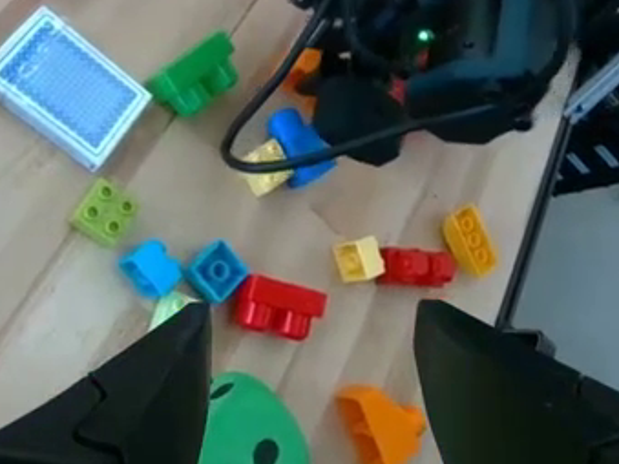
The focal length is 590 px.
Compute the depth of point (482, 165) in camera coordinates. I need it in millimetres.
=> 615
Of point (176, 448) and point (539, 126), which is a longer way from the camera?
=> point (539, 126)
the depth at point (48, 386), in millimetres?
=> 353
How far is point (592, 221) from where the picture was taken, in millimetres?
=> 2182
